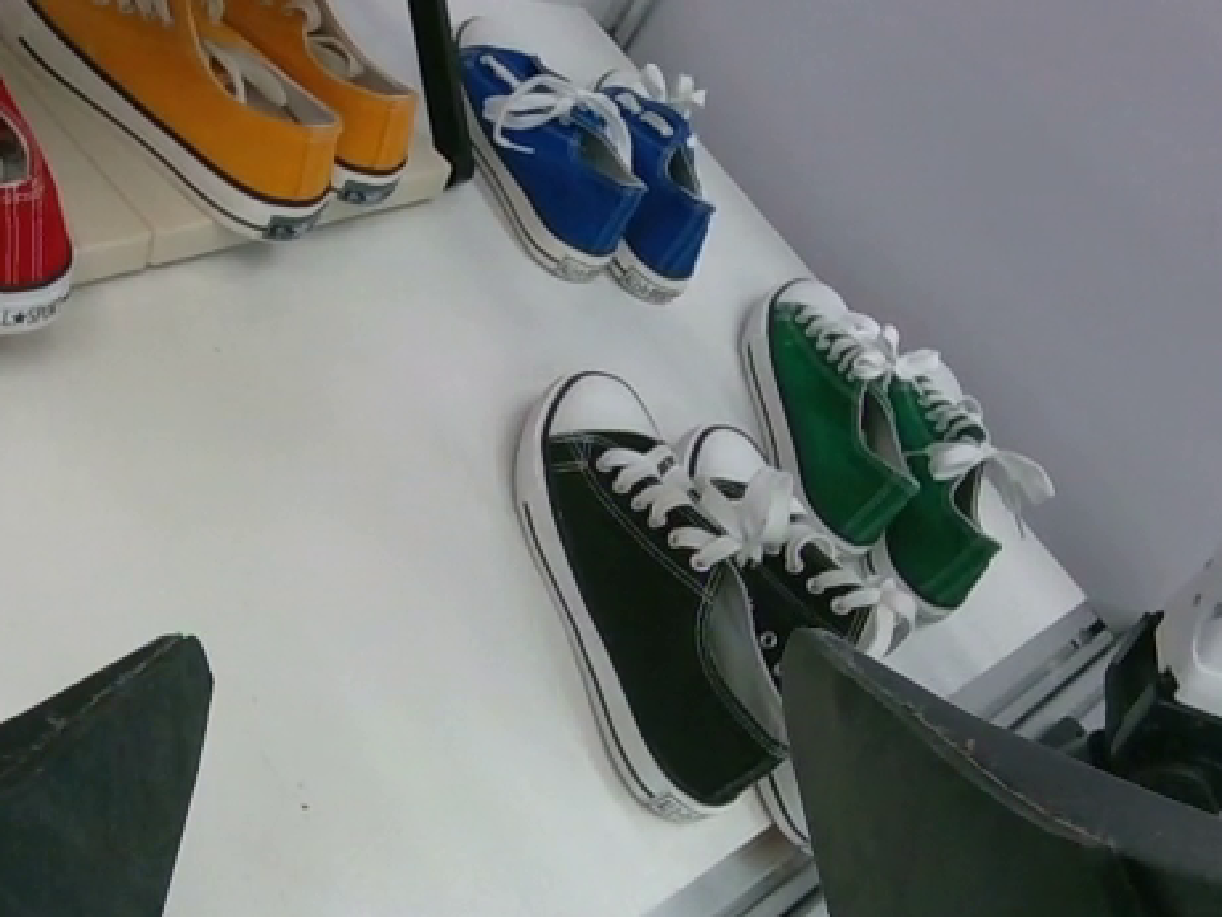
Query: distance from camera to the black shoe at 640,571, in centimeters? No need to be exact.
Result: 50
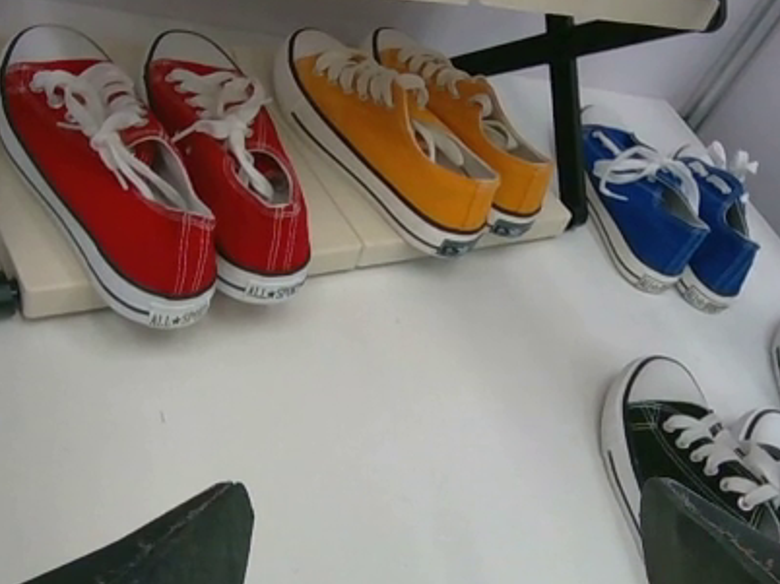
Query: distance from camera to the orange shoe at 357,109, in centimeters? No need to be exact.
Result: 57
